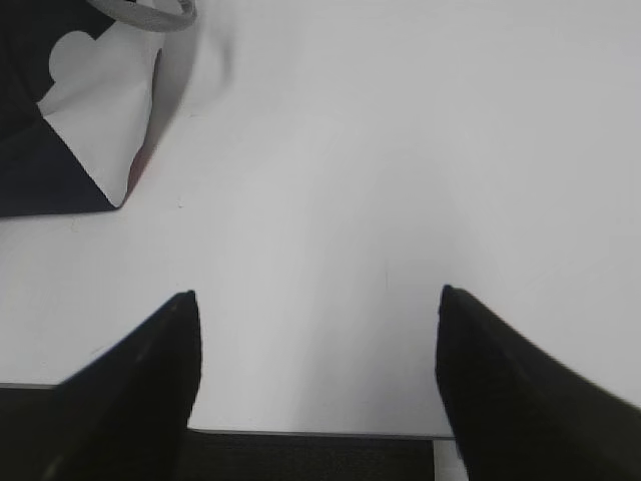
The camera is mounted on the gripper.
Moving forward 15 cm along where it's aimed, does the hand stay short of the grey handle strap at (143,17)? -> yes
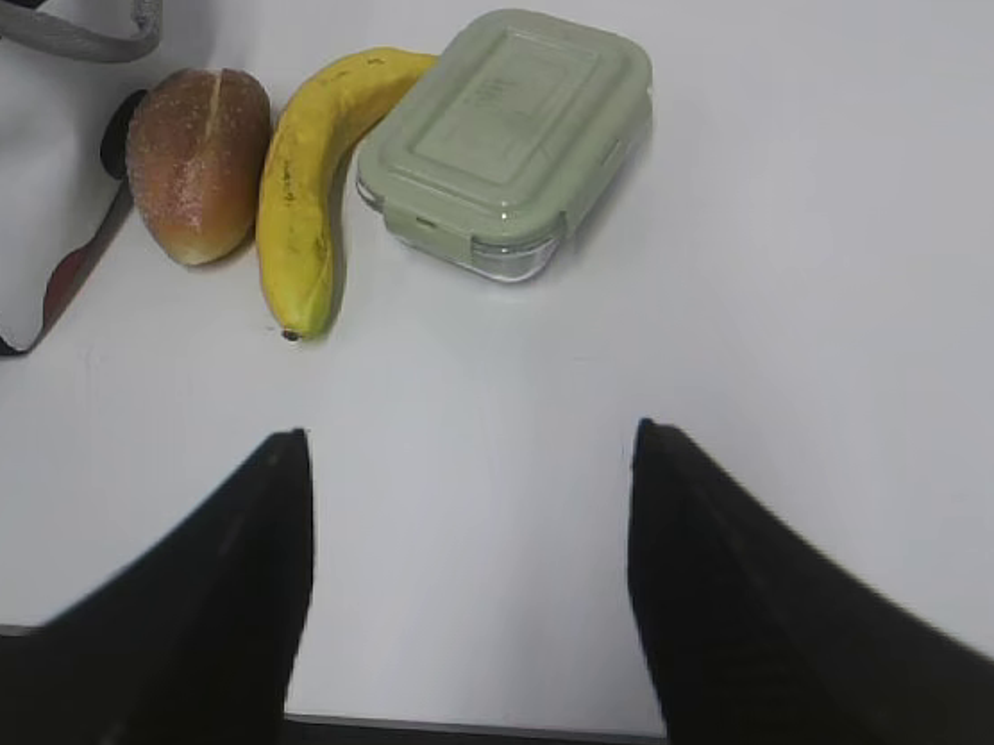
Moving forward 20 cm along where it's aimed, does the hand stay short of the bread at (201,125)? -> yes
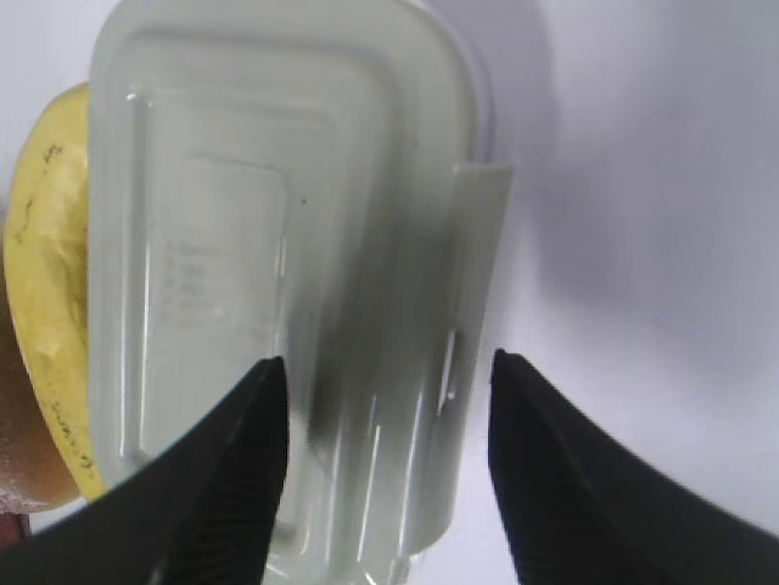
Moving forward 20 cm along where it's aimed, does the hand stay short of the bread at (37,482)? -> no
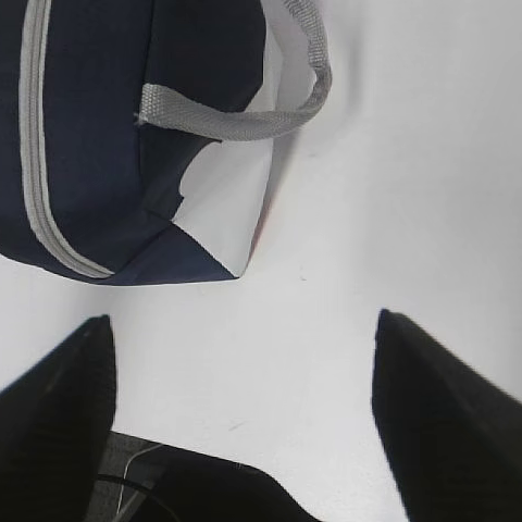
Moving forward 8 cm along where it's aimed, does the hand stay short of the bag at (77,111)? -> yes
